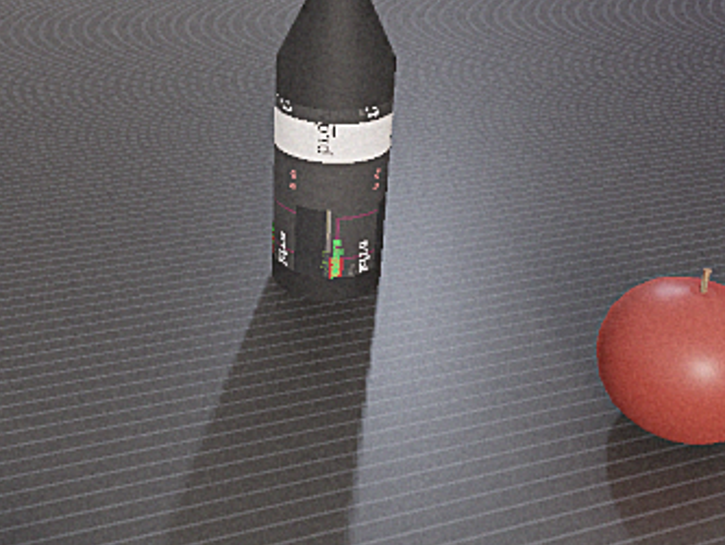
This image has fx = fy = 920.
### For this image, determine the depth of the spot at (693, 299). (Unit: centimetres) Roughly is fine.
40 cm

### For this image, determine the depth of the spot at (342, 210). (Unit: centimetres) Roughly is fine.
48 cm

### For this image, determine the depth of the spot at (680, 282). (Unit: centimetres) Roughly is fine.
41 cm

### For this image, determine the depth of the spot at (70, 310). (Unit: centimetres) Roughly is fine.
48 cm

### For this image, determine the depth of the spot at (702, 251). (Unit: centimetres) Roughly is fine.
58 cm

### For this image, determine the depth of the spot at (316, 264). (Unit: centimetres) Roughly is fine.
49 cm

